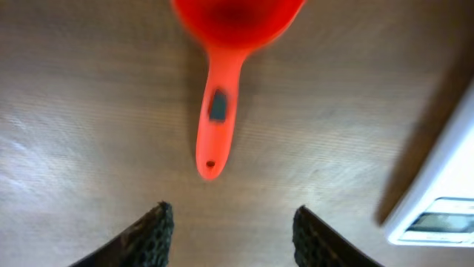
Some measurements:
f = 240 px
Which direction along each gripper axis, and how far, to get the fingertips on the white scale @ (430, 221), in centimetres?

Right 15.5 centimetres / down 7.4 centimetres / forward 7.0 centimetres

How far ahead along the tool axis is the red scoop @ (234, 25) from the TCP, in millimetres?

63 millimetres

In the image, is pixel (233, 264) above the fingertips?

No

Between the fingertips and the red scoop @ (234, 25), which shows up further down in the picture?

The fingertips

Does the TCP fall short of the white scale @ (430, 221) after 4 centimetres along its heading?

Yes

